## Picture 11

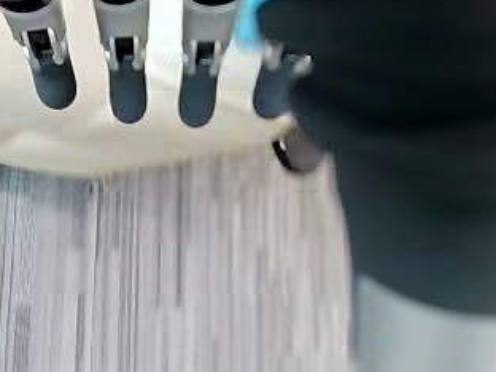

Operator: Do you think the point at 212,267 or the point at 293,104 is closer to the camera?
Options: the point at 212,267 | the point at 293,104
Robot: the point at 293,104
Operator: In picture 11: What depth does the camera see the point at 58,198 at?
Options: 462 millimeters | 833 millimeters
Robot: 833 millimeters
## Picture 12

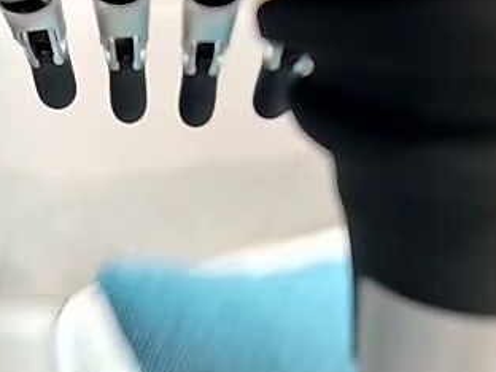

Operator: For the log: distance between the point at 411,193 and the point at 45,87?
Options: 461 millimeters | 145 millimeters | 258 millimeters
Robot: 145 millimeters
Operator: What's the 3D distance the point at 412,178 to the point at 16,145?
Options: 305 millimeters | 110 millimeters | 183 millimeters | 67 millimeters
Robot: 305 millimeters
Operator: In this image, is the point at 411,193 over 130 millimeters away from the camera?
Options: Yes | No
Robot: No
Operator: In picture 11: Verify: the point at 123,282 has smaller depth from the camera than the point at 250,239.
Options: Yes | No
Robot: Yes
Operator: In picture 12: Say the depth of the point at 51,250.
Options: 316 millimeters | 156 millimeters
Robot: 316 millimeters
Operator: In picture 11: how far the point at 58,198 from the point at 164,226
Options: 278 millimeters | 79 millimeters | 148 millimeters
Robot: 278 millimeters
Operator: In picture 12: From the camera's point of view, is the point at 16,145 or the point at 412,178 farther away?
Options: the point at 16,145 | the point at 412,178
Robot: the point at 16,145
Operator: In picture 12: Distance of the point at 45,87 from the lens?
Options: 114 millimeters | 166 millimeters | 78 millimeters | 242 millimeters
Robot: 166 millimeters
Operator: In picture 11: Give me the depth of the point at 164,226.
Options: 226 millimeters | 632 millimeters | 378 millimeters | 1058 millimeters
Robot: 1058 millimeters
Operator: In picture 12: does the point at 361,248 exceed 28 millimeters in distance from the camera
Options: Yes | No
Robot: Yes
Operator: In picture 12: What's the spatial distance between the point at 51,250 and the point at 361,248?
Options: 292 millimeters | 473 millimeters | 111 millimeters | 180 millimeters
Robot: 292 millimeters
